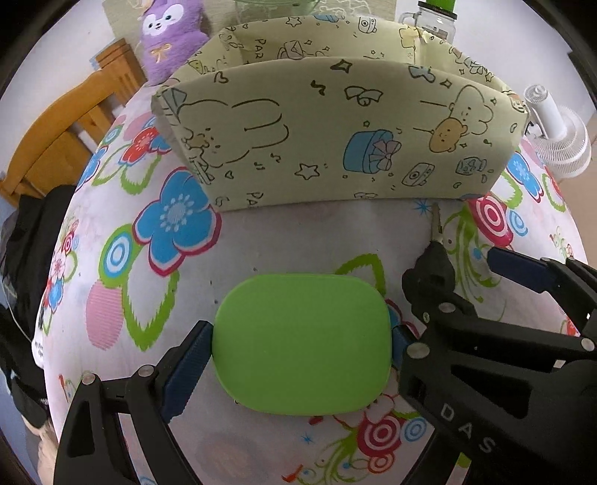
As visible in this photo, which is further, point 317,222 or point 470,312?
point 317,222

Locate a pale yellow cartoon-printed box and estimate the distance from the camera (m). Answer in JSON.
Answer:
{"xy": [335, 134], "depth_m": 0.092}

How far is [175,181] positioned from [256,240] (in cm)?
10.1

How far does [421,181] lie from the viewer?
0.407 feet

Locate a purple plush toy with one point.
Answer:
(168,33)

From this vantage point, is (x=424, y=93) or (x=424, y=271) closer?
(x=424, y=93)

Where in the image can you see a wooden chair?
[56, 141]

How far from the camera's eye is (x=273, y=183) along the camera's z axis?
4.91 inches

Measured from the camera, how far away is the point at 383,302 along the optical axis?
11.2 cm

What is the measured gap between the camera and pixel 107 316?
0.131 metres

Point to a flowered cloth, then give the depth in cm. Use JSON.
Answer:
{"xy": [261, 238], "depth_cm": 14.5}

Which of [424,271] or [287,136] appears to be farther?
[424,271]

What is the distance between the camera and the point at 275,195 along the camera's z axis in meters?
0.136

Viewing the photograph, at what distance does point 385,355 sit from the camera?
101 millimetres

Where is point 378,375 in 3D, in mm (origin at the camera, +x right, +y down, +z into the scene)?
(38, 56, 97)

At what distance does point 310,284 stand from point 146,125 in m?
0.306

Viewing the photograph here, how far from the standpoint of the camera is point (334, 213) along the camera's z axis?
149mm

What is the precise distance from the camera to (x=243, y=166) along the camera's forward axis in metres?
0.109

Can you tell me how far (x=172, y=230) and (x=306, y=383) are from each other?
140 mm

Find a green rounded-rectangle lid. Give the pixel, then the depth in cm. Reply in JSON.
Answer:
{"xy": [302, 343], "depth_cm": 10.3}

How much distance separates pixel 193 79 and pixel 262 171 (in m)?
0.062

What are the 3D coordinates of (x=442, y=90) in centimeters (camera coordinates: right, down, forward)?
(6.0, -7.2, 6.2)
